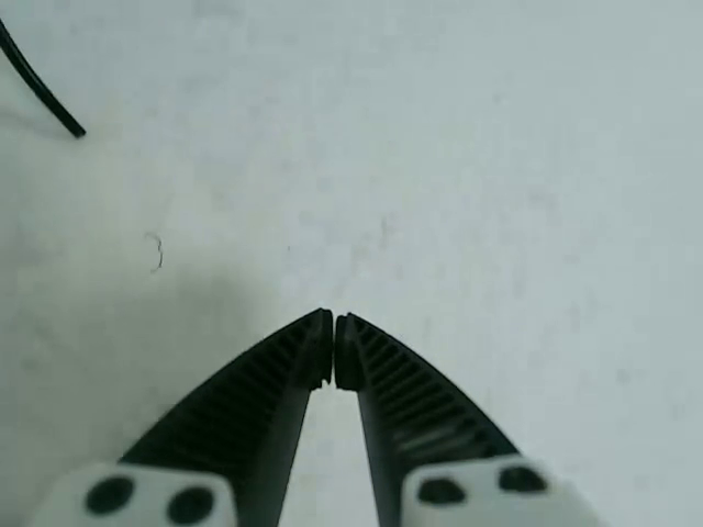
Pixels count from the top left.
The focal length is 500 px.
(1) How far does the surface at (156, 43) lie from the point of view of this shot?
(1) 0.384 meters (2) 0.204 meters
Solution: (2)
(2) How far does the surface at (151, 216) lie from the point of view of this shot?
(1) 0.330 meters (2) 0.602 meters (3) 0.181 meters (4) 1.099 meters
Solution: (3)
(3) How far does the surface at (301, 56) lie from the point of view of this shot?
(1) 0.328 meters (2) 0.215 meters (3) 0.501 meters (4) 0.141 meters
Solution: (2)
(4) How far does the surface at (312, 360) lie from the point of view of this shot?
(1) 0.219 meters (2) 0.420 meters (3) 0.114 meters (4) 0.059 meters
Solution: (3)
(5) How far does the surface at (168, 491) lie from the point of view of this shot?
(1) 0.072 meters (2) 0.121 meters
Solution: (1)
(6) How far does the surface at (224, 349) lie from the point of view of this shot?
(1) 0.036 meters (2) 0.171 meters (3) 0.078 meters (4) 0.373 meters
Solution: (2)
